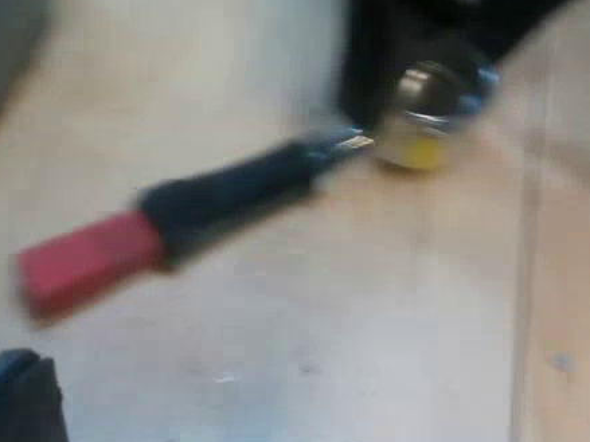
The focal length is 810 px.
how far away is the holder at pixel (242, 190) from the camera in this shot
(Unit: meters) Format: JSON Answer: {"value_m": 0.321}
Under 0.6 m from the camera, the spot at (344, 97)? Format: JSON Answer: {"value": true}
